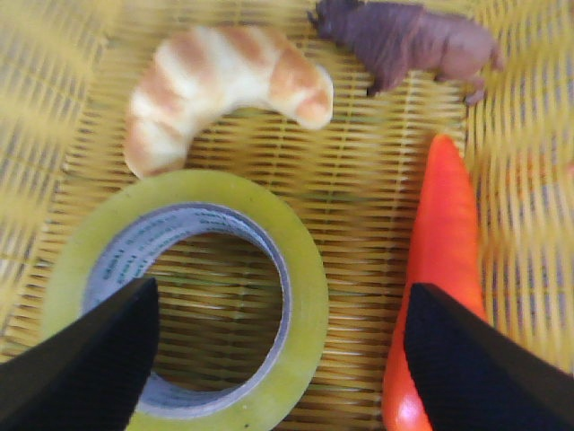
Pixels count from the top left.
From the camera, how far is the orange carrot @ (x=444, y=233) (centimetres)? 20.3 centimeters
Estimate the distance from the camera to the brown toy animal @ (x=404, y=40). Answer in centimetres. 21.4 centimeters
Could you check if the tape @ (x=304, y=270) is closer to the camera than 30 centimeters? yes
